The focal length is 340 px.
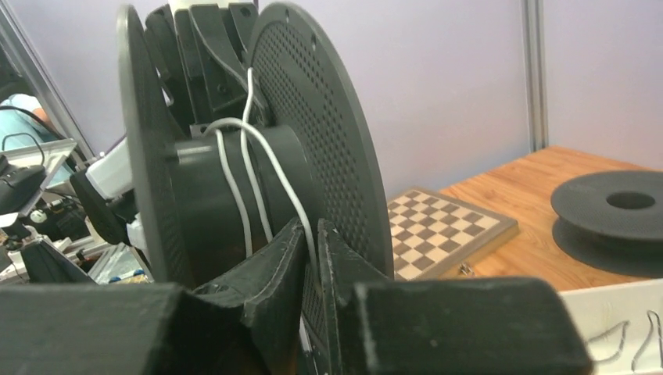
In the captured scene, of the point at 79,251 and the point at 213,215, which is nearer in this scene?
the point at 213,215

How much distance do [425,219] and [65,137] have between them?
71.9 cm

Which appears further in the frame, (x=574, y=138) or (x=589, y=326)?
(x=574, y=138)

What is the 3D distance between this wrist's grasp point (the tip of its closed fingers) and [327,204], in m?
0.011

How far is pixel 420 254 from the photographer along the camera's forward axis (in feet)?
1.955

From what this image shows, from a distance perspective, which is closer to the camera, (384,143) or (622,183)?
(622,183)

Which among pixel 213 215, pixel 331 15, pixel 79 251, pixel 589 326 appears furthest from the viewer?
pixel 79 251

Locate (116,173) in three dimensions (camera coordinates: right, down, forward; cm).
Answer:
(-30.2, -1.8, 47.7)

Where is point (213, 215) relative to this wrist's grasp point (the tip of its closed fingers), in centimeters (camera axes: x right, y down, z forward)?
(-4.7, -0.4, 0.5)

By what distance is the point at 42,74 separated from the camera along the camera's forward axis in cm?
59.6

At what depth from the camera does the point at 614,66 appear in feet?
2.163

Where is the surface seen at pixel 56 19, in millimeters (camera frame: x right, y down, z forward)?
(-479, -294, 586)

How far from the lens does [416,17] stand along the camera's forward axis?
0.734 meters

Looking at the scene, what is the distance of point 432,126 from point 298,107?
72.5 cm

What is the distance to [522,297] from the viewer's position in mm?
33

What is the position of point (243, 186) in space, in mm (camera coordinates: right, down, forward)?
(-40, 0, 159)

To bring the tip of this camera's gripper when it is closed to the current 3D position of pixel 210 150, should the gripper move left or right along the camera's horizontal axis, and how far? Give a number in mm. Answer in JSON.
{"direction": "left", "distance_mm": 52}

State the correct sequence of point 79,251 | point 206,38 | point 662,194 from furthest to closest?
point 79,251 → point 662,194 → point 206,38

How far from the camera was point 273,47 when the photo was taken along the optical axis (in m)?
0.169

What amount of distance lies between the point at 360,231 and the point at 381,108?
69.0 cm

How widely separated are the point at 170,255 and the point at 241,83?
132mm

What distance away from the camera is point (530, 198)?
69.0 cm

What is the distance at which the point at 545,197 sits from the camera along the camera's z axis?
0.679 meters

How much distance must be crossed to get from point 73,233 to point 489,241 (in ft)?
4.404

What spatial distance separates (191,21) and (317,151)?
17.0cm

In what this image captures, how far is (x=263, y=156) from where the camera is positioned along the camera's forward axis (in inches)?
6.46

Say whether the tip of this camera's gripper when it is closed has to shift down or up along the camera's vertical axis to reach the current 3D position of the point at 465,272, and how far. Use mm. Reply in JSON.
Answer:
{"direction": "down", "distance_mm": 125}
